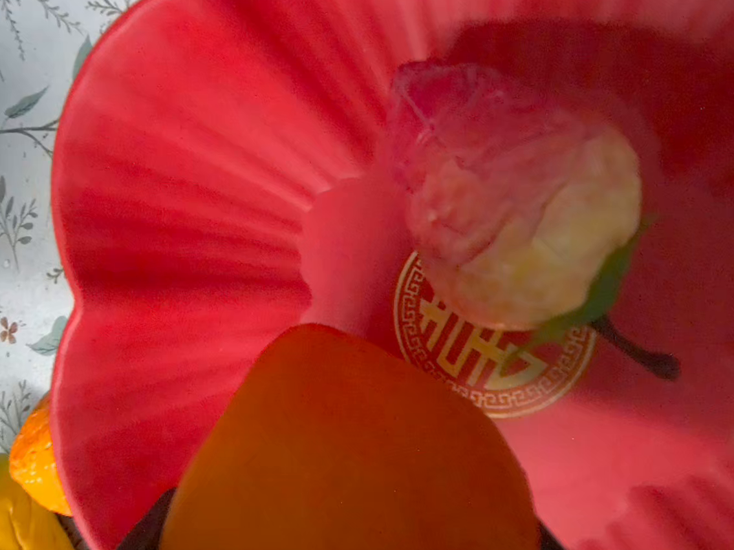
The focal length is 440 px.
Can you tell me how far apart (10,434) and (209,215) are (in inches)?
6.46

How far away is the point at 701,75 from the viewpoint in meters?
0.112

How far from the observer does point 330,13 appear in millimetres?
121

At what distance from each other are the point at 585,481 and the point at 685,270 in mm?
64

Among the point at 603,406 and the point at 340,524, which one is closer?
the point at 340,524

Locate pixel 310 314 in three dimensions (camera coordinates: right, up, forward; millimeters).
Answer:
(-21, -13, 154)

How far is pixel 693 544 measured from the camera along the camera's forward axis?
12.4 cm

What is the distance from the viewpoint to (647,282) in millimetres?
127

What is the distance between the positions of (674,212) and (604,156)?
5.7 cm

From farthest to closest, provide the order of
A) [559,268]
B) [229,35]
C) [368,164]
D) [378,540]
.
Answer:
[368,164] → [229,35] → [559,268] → [378,540]

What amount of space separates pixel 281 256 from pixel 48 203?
0.393 ft

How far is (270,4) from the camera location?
0.379 feet

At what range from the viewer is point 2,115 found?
0.618 feet

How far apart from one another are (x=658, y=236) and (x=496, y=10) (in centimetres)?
7.4

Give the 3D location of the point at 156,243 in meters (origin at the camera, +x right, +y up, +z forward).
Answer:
(-0.066, 0.009, 0.131)

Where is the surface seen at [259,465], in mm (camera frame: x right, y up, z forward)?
(-17, -27, 65)

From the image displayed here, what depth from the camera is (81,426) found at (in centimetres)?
12.6

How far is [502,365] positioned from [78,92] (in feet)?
0.472

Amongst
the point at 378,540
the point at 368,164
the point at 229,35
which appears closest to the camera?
the point at 378,540

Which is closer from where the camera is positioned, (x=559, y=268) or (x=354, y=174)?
(x=559, y=268)

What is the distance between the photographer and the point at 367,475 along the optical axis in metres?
0.065

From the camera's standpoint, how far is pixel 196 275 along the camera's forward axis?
138mm
